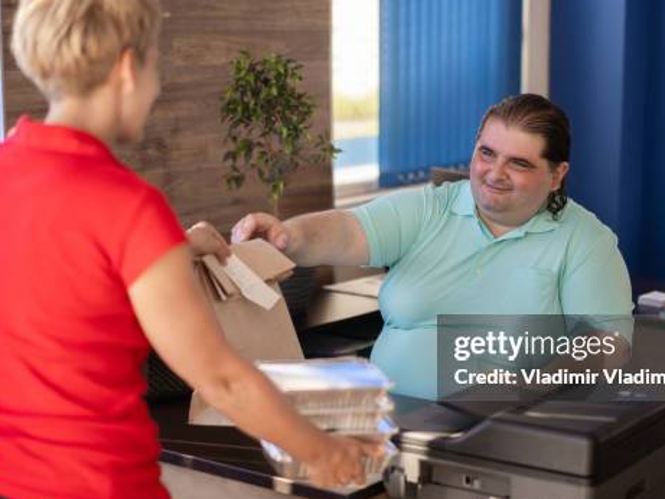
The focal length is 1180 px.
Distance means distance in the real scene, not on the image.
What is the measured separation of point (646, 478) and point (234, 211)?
2.19 m

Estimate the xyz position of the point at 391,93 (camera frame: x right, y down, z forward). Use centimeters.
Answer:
(24, -64, 480)

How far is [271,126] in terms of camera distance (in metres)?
3.70

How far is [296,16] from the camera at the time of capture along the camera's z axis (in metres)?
4.17

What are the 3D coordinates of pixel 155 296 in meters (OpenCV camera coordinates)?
(-0.20, 0.05, 1.37)

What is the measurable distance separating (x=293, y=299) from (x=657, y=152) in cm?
249

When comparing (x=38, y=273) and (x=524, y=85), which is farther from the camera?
(x=524, y=85)

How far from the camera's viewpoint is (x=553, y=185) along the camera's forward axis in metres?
2.60

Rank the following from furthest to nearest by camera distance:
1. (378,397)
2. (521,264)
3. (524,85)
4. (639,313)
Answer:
(524,85), (639,313), (521,264), (378,397)

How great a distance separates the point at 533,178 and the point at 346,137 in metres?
2.18

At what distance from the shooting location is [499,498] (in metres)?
1.90

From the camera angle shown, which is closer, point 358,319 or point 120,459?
point 120,459

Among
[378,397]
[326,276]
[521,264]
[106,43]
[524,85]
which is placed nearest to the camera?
[106,43]

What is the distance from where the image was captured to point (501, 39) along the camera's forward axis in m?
5.41

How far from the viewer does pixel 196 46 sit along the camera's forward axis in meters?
3.76

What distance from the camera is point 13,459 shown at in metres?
1.46

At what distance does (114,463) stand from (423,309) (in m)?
1.27

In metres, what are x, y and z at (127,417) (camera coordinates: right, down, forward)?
(-0.25, 0.21, 1.47)

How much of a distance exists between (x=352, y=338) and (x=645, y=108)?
241 centimetres

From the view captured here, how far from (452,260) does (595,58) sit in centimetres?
298

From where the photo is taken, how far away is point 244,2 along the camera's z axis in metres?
3.93

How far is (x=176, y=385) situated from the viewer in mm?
2531

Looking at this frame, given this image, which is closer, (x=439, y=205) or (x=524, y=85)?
(x=439, y=205)
